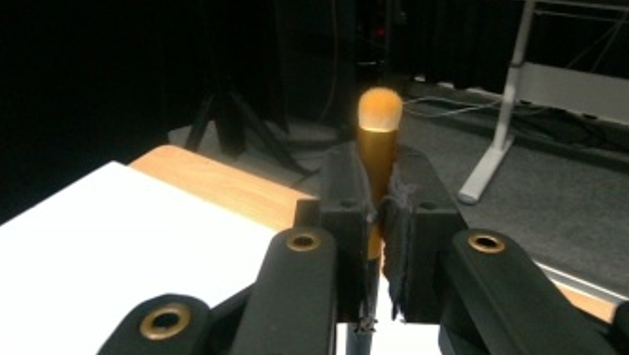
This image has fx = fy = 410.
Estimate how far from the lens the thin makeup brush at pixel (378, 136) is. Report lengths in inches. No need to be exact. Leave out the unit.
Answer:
4
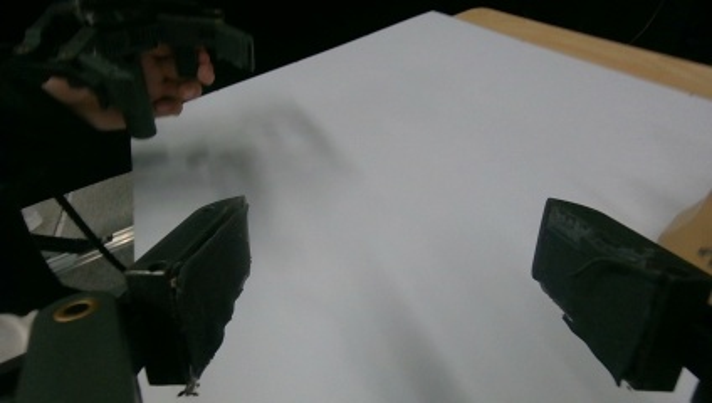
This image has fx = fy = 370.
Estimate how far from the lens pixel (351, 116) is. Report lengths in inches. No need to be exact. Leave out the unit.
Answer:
16
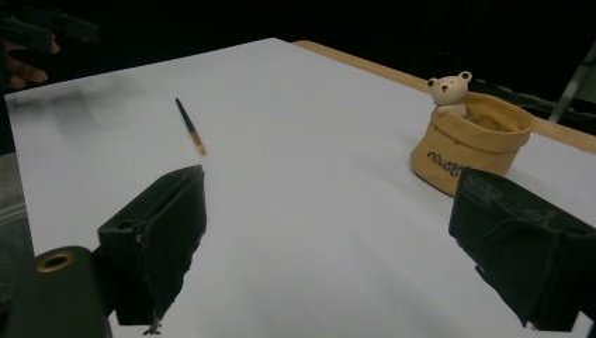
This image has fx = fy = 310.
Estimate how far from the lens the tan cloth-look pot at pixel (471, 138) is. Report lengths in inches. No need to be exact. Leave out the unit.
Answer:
10
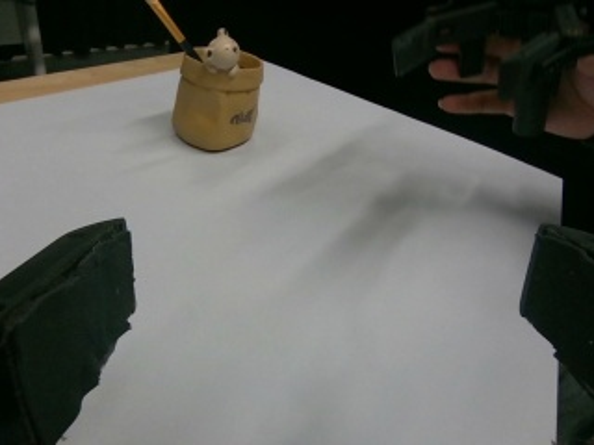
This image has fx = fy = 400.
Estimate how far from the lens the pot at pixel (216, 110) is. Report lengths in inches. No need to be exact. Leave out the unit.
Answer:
14
